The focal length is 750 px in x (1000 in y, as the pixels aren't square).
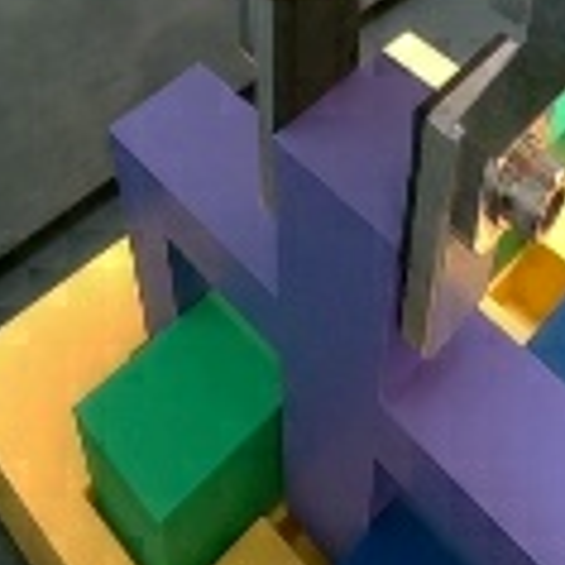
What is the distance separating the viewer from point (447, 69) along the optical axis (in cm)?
33.6

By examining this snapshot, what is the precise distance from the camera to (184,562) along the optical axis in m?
0.193

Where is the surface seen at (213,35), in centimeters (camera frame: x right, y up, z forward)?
(-3.5, 9.4, 40.1)

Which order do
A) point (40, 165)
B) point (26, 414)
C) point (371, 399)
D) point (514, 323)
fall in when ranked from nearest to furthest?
point (371, 399), point (26, 414), point (514, 323), point (40, 165)

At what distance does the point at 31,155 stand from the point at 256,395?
193 millimetres

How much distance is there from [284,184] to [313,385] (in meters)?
0.041

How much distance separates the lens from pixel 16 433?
0.744ft

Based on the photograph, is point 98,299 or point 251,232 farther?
point 98,299

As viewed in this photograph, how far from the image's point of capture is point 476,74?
0.378 feet

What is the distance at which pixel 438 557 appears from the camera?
0.555 feet

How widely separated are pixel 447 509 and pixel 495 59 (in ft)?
0.219

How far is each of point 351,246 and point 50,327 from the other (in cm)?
14.6

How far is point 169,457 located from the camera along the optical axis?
0.616ft

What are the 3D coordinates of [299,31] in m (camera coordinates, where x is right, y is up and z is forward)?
(0.003, 0.033, 0.137)

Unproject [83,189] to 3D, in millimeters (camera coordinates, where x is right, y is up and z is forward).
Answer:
(-92, 32, 358)

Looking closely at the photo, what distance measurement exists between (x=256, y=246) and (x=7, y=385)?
0.343ft

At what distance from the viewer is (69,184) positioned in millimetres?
355

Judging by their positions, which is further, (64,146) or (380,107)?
(64,146)

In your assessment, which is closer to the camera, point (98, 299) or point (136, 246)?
point (136, 246)

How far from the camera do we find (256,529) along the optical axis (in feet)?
0.685

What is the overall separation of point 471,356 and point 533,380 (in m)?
0.013

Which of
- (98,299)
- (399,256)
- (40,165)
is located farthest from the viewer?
(40,165)

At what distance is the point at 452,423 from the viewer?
0.484 ft
